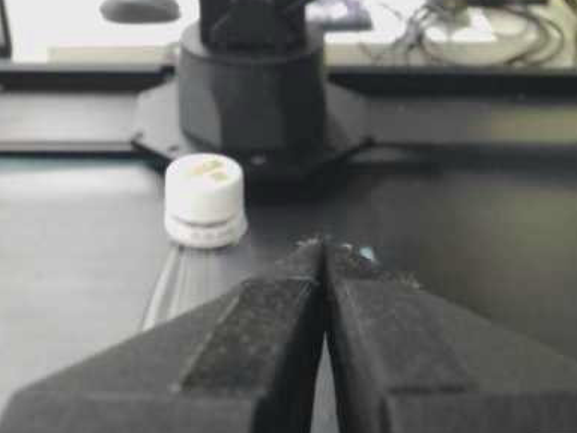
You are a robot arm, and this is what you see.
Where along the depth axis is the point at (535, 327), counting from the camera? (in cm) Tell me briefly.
Depth: 61.1cm.
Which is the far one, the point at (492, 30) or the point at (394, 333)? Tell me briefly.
Farther: the point at (492, 30)
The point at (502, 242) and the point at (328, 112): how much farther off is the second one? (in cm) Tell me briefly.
It's 11.8cm deeper.
